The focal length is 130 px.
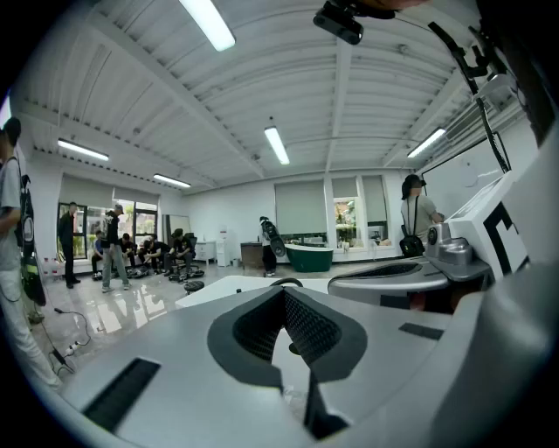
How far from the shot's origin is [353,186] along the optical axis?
12.101 feet

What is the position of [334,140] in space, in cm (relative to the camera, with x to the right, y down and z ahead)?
(106.9, -163.2, 227.4)

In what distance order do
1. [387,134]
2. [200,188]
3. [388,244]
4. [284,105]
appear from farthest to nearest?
[200,188]
[388,244]
[387,134]
[284,105]

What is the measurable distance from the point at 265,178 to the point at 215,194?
200.6cm

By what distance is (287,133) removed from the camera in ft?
7.588

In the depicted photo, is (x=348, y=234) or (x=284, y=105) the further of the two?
(x=348, y=234)

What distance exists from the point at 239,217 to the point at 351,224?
140.30 inches

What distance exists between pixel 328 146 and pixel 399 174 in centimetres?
272.3

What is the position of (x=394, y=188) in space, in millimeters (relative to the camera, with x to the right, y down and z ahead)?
(3480, -1041, 3261)

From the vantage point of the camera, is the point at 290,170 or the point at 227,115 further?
the point at 290,170

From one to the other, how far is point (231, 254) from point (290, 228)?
7.214 ft

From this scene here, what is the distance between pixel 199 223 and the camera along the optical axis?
181.47 inches

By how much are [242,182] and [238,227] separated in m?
1.520

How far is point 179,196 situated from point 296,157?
15.441 feet

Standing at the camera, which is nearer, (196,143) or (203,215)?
(196,143)

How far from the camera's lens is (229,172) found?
12.546 feet

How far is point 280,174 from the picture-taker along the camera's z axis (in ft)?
12.717

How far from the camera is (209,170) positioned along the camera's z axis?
3470 mm

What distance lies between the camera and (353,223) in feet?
12.048

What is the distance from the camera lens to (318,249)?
3131mm

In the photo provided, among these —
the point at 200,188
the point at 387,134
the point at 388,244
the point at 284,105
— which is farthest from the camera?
the point at 200,188

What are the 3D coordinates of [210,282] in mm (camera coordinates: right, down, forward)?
(-1538, 1311, 2544)

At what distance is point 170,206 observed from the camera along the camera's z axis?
4.112 meters
